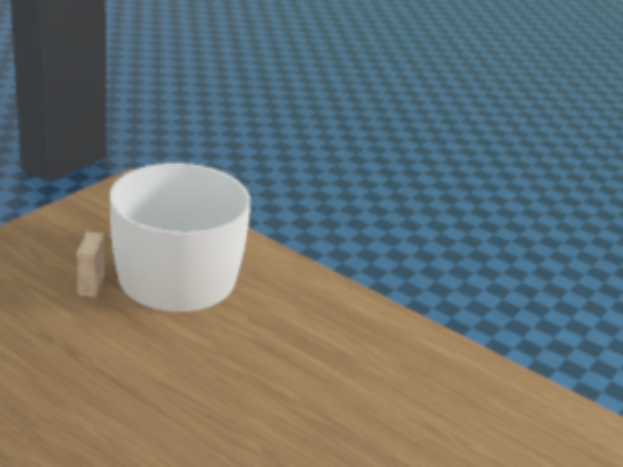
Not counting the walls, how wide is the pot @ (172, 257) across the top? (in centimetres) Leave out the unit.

15.3

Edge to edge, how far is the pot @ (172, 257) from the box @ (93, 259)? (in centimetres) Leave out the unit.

0.9

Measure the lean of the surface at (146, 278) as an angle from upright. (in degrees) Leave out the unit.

7

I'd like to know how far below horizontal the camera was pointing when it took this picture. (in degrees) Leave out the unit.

32

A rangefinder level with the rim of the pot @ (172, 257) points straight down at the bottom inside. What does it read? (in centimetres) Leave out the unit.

10.5

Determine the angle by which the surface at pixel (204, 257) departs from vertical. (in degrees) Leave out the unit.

3

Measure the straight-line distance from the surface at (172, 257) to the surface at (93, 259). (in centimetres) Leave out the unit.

9.8

